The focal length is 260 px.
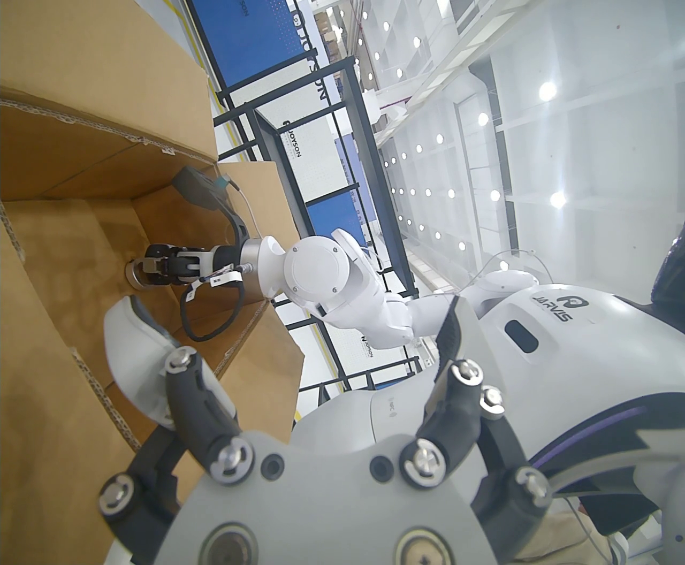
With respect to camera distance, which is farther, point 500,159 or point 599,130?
point 500,159

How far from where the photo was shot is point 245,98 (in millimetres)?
2640

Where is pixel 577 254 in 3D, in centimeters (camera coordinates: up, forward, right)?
(56.0, 417.2, 429.4)

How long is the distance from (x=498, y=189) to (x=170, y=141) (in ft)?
19.967

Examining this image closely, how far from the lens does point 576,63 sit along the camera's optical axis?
331.4cm

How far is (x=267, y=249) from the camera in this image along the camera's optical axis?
1.040ft

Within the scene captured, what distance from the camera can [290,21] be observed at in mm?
2360

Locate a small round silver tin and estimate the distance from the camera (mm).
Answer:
(128, 275), 344 mm

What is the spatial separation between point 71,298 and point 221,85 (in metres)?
3.221

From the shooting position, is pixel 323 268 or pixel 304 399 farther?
pixel 304 399

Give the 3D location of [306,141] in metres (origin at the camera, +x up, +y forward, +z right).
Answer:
(1.617, 2.817, -0.236)

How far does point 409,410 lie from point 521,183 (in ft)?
18.647

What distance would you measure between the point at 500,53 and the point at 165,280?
20.729 feet

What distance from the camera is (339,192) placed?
2.946 meters

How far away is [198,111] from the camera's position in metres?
0.320

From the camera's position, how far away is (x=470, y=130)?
4966 mm

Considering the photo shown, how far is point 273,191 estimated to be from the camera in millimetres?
475

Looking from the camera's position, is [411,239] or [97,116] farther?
[411,239]
